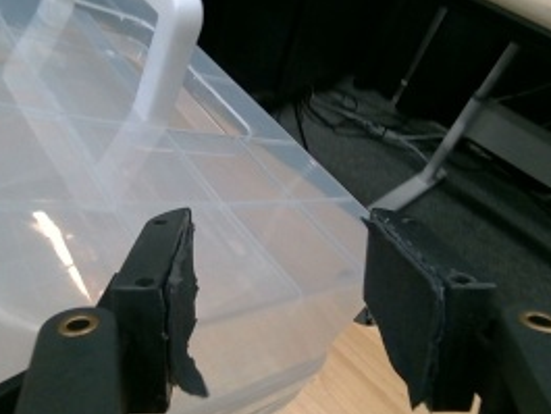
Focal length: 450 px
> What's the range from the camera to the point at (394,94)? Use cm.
Maybe 215.8 centimeters.
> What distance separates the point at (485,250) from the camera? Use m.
The depth is 1.599 meters.
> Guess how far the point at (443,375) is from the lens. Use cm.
Around 7.6 centimeters.
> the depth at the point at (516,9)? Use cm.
96.4 centimeters, roughly.
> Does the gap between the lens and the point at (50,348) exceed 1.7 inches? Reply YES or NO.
YES
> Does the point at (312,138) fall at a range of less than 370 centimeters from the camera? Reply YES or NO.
YES
